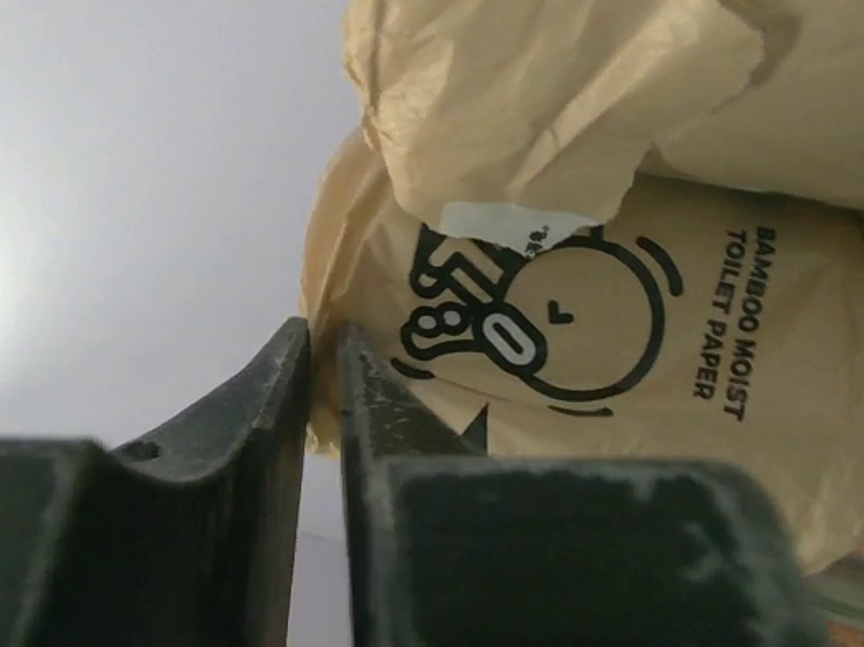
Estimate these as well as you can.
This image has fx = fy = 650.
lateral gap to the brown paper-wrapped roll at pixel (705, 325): Right by 7.4 cm
